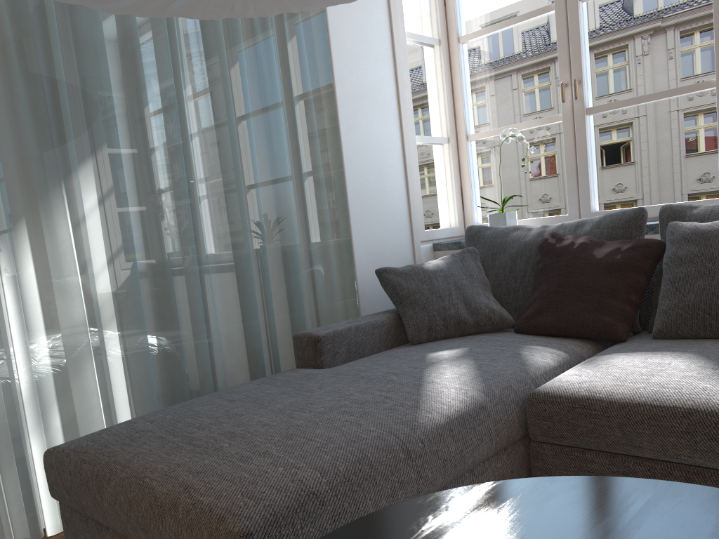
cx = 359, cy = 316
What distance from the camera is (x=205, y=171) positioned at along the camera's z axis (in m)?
2.36

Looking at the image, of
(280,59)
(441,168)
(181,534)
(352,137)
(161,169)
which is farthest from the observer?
(441,168)

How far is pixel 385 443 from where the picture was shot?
1434 millimetres

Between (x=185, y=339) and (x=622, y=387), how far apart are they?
4.91 feet

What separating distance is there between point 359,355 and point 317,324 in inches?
15.7

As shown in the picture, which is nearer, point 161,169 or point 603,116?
point 161,169

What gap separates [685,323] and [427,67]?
3820 cm

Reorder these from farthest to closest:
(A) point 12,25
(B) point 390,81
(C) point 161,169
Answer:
(B) point 390,81
(C) point 161,169
(A) point 12,25

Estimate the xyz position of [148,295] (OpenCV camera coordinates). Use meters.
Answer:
(-0.75, -0.07, 2.20)

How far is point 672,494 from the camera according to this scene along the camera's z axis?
3.00 ft

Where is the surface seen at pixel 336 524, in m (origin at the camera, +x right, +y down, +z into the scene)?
(-0.05, 0.42, 1.25)

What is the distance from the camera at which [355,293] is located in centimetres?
296

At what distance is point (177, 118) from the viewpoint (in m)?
2.27

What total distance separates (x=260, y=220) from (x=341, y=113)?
0.72 meters

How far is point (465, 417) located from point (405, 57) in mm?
2245

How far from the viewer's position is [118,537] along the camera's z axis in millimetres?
1522

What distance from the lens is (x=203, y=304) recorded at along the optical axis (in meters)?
2.36

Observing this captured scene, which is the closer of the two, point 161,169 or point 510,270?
point 161,169

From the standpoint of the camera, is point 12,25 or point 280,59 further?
point 280,59

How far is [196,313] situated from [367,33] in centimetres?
165

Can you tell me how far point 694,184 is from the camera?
173 ft

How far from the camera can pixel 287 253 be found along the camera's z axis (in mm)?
2655

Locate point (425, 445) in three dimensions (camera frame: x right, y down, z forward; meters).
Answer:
(0.16, 0.31, 1.49)
